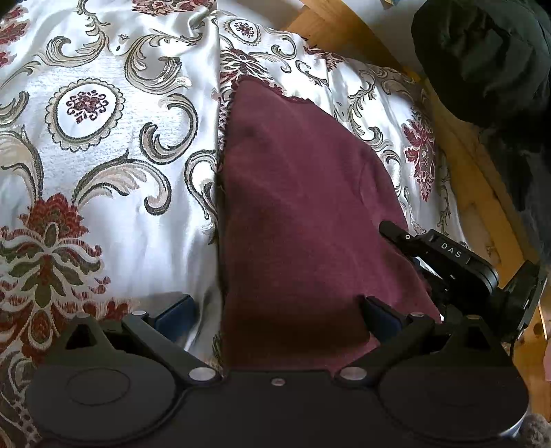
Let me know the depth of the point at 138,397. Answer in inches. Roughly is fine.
2

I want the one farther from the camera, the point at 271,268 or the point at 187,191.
point at 187,191

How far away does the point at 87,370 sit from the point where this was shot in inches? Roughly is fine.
2

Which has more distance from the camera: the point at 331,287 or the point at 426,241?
point at 426,241

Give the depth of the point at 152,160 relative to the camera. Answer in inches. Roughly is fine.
7

